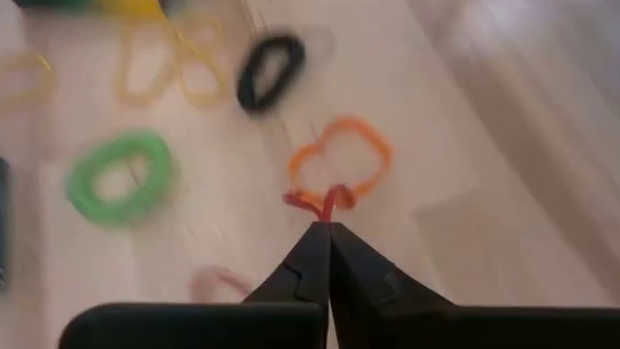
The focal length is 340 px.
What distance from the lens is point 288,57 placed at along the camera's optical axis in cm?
20.9

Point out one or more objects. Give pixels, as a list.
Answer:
- reddish rubber band [328, 208]

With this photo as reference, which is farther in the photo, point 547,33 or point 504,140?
point 547,33

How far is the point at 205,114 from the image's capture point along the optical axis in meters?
0.193

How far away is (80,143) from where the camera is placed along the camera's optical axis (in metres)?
0.181

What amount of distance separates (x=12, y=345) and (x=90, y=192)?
73 mm

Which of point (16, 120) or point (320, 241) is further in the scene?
point (16, 120)

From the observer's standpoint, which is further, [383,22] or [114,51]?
[383,22]

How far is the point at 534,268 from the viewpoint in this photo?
6.68 inches

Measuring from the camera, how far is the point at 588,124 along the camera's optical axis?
0.206 meters

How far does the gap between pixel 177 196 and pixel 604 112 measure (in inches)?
10.07

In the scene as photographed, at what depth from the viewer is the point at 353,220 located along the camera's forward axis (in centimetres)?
17.3

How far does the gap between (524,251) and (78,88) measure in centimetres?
26.2

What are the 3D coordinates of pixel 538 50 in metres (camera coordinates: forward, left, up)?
(0.227, -0.151, 0.082)

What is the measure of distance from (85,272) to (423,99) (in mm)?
203

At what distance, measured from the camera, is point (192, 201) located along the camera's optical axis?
0.172 m

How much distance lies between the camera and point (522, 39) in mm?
230

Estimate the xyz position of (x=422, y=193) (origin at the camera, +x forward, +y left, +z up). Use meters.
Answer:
(0.182, -0.060, -0.010)
